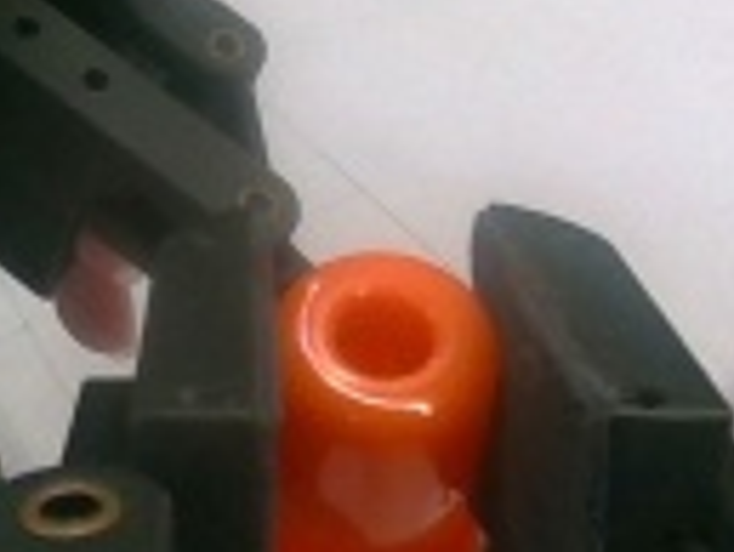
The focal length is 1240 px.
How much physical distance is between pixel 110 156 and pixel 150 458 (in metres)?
0.075

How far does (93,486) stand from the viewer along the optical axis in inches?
2.58

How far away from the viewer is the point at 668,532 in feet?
0.246

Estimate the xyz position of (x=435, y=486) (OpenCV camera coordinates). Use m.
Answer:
(0.005, 0.015, 0.092)

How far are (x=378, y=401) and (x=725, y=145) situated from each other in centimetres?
25.8

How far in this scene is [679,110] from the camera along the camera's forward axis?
33.8 centimetres

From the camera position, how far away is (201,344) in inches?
3.00

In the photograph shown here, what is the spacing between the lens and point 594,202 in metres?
0.309

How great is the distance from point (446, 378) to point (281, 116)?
277 millimetres

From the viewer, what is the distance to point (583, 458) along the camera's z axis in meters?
0.074

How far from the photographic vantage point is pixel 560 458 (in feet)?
0.255

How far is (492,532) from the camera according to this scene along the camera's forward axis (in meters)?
0.091

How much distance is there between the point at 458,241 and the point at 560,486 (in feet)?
0.741

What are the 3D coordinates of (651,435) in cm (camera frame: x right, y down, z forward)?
(1.6, 0.9, 7.4)

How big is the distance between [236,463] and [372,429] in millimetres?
19

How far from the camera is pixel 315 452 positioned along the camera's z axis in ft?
0.293

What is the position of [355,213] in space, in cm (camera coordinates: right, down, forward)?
(-0.4, -1.6, 31.4)

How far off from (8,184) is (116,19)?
0.084 ft
